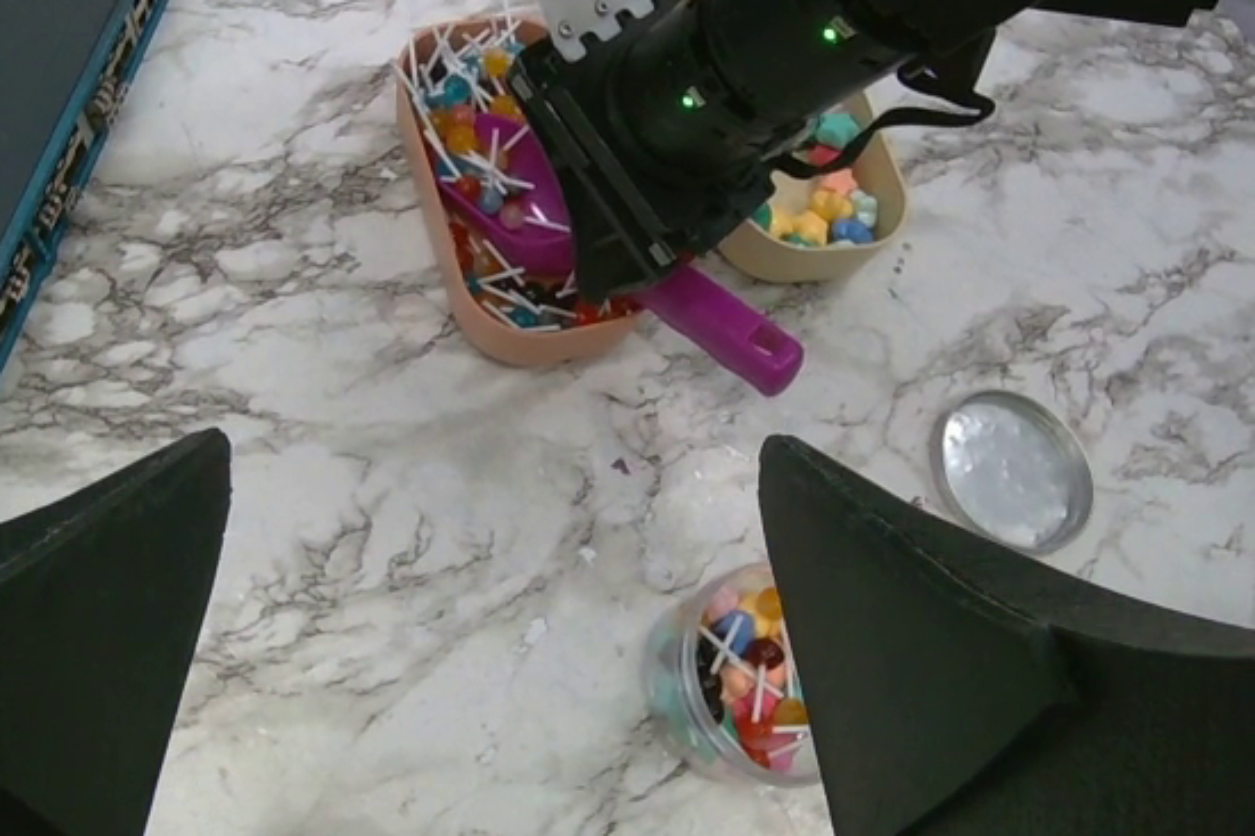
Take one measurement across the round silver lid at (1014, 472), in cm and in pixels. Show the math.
Physical size ≈ 8.6 cm
Edge pixels: (952, 410), (1076, 534)
Size in pixels = √((1076 − 952)² + (534 − 410)²) = 175 px
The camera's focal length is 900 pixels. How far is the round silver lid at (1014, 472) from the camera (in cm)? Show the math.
Distance = focal length × physical size ÷ size in pixels = 900 × 8.6 ÷ 175 = 44.2 cm
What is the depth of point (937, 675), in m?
0.084
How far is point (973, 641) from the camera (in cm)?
7.8
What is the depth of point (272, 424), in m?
0.408
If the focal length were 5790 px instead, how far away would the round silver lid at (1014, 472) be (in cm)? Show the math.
Distance = focal length × physical size ÷ size in pixels = 5790 × 8.6 ÷ 175 = 284.5 cm
